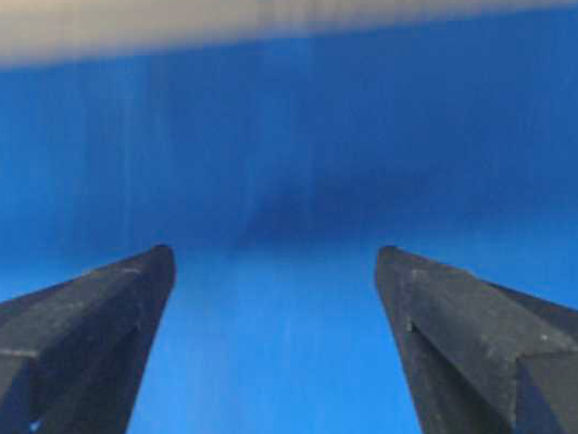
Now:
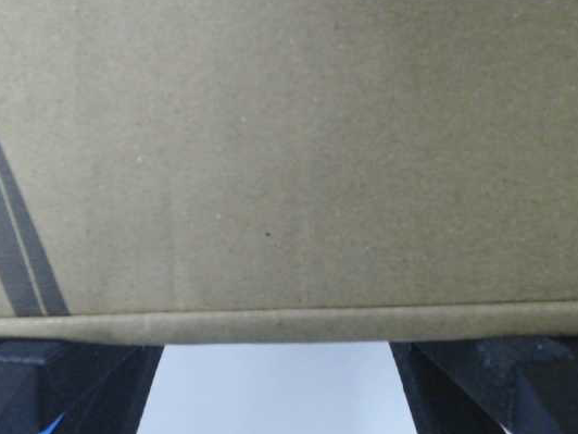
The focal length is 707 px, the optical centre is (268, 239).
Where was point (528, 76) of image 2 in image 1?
out of view
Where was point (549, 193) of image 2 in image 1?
out of view
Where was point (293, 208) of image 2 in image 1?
out of view
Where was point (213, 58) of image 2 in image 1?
out of view
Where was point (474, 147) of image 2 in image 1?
out of view
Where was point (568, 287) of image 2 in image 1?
out of view
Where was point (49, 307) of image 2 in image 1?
out of view
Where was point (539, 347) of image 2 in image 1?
on the gripper
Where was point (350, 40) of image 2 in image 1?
out of view
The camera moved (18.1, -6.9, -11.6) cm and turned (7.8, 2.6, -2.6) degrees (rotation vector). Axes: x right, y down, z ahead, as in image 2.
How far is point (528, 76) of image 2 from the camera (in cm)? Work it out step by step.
In image 1: out of view, so can't triangulate
Estimated depth ≈ 8.4 cm
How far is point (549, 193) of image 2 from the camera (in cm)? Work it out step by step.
In image 1: out of view, so can't triangulate
Estimated depth ≈ 9.1 cm
